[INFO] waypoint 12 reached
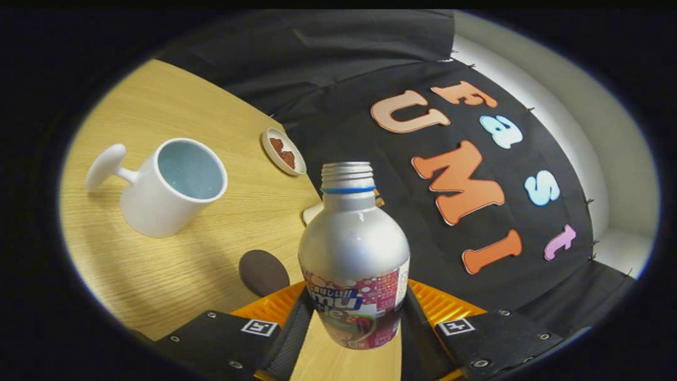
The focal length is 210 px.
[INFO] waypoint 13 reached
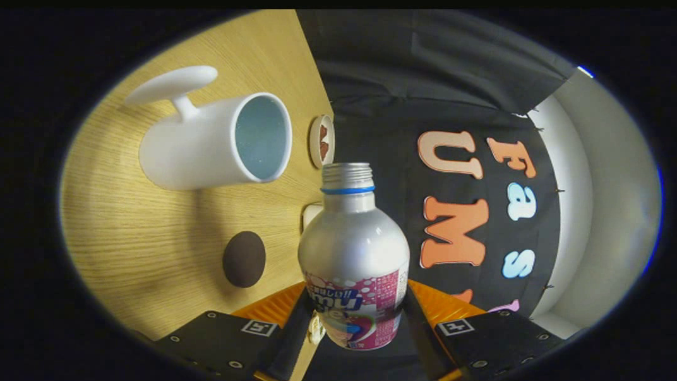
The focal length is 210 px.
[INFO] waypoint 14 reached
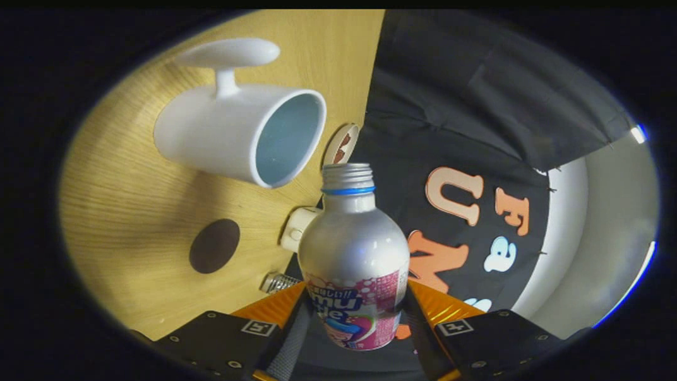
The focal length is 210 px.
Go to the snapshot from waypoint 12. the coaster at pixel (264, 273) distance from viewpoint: 26.6 cm
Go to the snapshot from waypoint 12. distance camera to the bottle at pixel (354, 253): 9.4 cm
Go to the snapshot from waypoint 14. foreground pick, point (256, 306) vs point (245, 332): point (245, 332)
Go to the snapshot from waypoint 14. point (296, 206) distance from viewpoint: 48.8 cm
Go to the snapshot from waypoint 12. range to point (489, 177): 65.9 cm
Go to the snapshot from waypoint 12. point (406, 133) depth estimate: 78.6 cm
